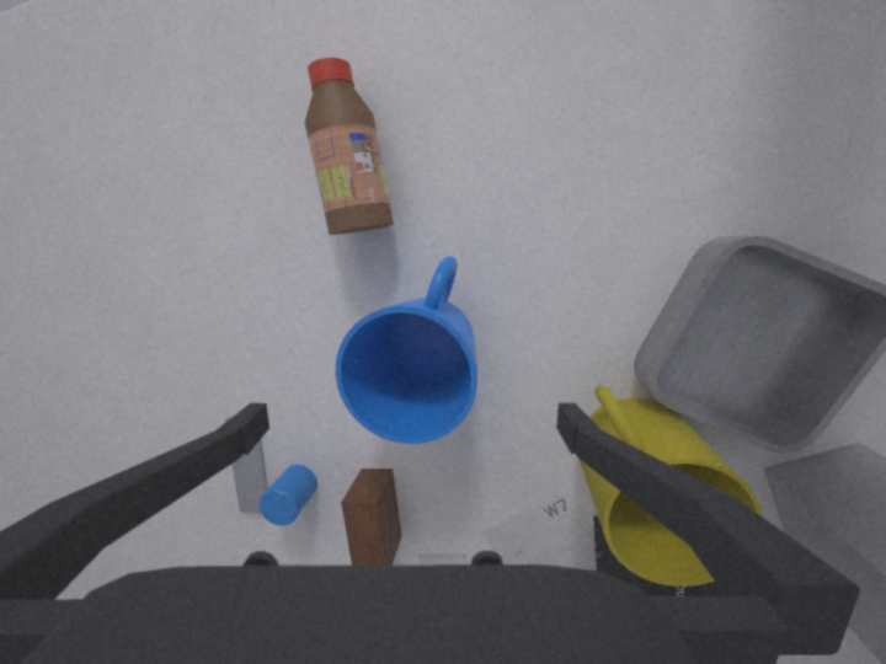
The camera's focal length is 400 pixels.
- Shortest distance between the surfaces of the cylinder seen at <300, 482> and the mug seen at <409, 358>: 138 millimeters
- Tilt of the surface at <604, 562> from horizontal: 12°
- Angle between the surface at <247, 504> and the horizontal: 0°
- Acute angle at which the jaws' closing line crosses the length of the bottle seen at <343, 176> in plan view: 80°
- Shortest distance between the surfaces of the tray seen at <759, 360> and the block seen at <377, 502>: 231 millimeters
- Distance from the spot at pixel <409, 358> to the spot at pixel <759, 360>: 274 millimeters
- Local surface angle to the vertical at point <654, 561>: 0°
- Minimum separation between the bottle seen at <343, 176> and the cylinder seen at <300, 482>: 226 millimeters
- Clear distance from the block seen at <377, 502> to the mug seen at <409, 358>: 90 millimeters
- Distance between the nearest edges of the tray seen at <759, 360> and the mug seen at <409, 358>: 125 millimeters
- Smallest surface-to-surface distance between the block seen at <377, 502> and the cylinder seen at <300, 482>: 46 millimeters
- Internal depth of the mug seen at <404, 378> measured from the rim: 87 millimeters
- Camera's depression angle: 74°
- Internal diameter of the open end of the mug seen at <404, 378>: 84 millimeters
